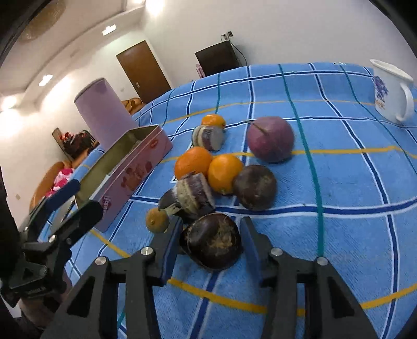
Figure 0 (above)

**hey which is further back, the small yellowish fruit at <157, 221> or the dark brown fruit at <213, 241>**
small yellowish fruit

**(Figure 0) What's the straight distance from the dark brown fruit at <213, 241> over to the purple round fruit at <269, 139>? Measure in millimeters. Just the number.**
101

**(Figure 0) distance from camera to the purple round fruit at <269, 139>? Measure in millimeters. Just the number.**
138

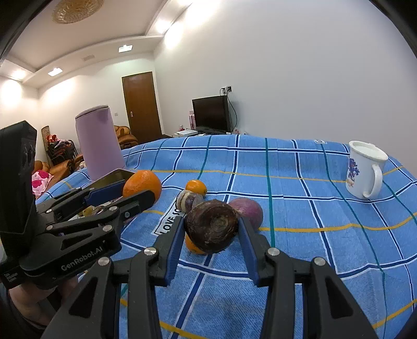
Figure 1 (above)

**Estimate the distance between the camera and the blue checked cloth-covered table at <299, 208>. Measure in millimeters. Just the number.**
228

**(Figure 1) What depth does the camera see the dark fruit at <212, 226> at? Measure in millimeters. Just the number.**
110

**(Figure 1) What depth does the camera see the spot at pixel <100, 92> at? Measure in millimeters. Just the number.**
2983

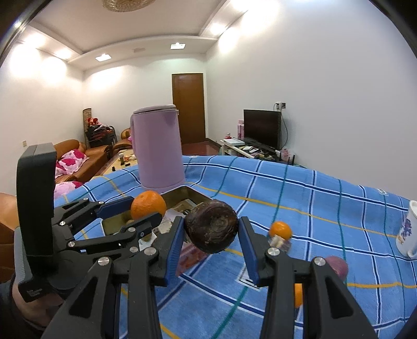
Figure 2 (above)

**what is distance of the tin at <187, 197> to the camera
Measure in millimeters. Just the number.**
360

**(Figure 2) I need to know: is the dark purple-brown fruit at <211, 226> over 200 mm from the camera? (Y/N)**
N

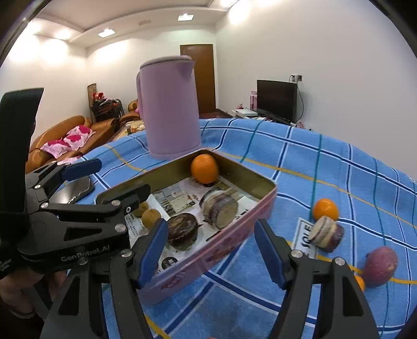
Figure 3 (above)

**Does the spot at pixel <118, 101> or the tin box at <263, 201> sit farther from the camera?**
spot at pixel <118, 101>

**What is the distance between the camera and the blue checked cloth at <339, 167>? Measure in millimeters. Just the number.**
250

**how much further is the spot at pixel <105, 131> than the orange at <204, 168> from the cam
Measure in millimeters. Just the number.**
2073

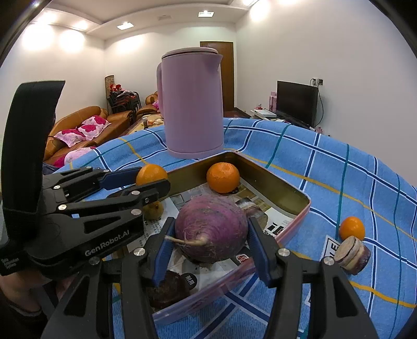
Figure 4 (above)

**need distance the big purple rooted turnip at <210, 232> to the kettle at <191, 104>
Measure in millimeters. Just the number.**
253

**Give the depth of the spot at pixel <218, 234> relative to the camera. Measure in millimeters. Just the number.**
89

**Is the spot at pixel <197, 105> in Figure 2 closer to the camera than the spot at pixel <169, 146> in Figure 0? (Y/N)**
N

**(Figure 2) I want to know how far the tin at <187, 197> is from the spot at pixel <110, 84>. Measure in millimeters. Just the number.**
4610

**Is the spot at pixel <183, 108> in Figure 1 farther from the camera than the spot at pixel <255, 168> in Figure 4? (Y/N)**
Y

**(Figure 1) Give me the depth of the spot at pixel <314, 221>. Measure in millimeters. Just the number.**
195

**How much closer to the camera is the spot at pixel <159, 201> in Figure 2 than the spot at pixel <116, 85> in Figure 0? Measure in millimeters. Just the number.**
2898

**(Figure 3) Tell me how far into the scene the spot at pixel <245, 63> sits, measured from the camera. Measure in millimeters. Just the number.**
2192

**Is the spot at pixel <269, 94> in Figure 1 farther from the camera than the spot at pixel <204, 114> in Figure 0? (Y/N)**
Y

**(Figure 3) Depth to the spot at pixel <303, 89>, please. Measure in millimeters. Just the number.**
1290

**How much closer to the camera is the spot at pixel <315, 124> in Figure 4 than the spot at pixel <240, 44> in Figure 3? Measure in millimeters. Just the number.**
707

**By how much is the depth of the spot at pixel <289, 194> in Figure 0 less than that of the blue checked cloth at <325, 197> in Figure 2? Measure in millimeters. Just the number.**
174

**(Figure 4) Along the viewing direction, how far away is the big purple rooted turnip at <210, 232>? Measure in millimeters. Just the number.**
89

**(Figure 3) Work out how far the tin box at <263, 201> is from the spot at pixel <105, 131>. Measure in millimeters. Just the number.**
3009

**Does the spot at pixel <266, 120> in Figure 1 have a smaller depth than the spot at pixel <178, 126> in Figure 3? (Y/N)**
N

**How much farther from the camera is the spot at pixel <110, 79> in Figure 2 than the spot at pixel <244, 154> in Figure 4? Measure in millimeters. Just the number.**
2721

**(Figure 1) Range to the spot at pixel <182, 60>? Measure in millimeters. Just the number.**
2256

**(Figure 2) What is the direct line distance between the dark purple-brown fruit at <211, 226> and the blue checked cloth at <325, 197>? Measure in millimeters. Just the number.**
334

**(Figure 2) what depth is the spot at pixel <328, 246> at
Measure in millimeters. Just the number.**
208

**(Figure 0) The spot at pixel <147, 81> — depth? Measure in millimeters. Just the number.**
3421

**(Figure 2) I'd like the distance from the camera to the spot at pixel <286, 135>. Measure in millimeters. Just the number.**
1641

